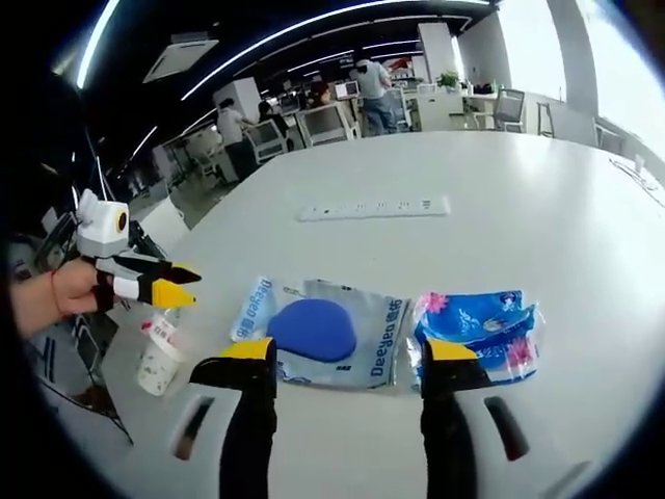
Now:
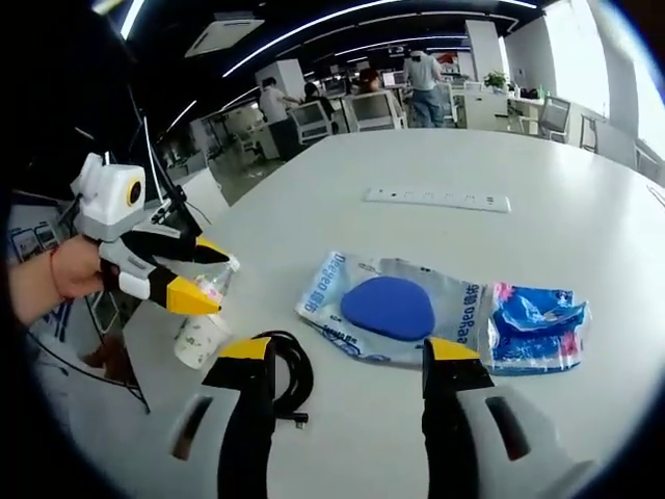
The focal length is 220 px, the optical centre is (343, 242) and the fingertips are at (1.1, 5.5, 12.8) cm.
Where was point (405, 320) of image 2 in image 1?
[326, 341]
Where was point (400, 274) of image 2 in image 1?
[323, 295]
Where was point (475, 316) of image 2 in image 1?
[394, 334]
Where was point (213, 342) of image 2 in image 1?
[166, 370]
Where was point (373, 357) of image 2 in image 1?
[296, 379]
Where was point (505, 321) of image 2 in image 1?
[432, 337]
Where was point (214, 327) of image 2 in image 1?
[165, 357]
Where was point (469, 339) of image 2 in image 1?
[386, 360]
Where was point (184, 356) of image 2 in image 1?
[145, 384]
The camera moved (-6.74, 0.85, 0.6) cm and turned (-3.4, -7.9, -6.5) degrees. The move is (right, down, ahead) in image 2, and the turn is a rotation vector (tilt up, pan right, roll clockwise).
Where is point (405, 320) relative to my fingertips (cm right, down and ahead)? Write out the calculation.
Same point in image 1: (326, 341)
Lens distortion: too large to triangulate
Depth ≈ 22.1 cm
Right of the camera ≈ 6.7 cm
Down from the camera ≈ 8.5 cm
From the fingertips = (right, down, depth) - fingertips = (6.7, 8.5, 22.1) - (1.1, 5.5, 12.8) = (5.6, 3.0, 9.3) cm
Between the fingers? no
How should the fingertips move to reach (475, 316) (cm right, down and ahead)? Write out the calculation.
Same point in image 1: (394, 334)
Lens distortion: too large to triangulate
Depth ≈ 18.4 cm
Right of the camera ≈ 13.3 cm
Down from the camera ≈ 7.5 cm
From the fingertips = (right, down, depth) - fingertips = (13.3, 7.5, 18.4) - (1.1, 5.5, 12.8) = (12.2, 2.0, 5.6) cm
Between the fingers? no
